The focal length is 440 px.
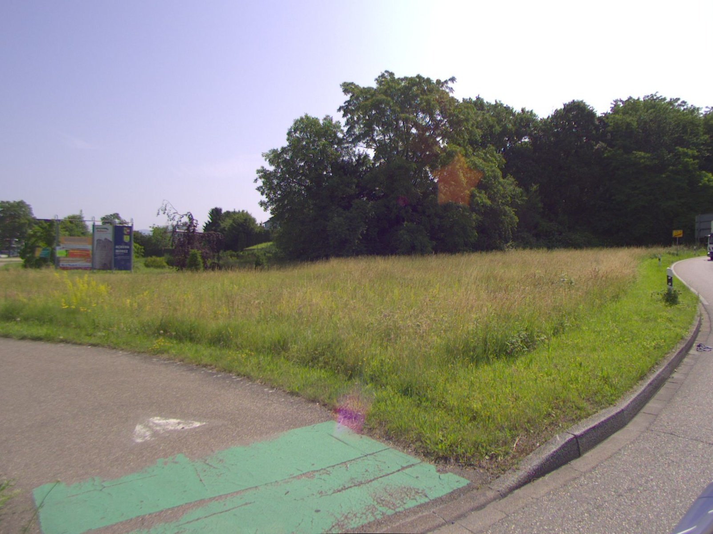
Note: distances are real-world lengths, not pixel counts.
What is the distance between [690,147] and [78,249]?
238 feet

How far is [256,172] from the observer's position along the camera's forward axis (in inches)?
2005

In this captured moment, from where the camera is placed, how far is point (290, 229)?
46.5 meters

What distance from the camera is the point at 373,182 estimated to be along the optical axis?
4270 centimetres

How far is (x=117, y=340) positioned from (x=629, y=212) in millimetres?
69757

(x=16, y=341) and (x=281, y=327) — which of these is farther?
(x=16, y=341)

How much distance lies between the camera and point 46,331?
27.3ft

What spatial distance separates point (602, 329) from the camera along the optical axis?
26.1 ft

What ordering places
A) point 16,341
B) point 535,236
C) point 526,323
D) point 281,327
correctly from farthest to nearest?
point 535,236 > point 16,341 > point 281,327 > point 526,323

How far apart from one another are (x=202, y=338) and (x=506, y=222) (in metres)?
50.9

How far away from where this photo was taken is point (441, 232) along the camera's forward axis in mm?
49643

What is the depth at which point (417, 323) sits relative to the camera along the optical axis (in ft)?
21.7

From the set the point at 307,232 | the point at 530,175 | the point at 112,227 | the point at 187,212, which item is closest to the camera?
the point at 112,227

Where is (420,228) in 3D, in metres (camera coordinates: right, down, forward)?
(6.26, -3.55, 42.43)

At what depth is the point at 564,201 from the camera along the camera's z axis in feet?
208

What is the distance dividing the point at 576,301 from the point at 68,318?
34.5 feet

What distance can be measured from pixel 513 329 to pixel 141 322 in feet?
22.1

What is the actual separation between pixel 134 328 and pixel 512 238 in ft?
179

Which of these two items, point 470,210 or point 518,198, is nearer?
point 470,210

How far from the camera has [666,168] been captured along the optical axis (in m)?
59.2

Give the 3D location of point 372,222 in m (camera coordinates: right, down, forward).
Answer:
(1.63, -4.30, 44.34)

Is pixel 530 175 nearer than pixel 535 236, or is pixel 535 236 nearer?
pixel 535 236

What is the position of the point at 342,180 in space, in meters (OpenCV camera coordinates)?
(-1.35, -8.63, 45.78)
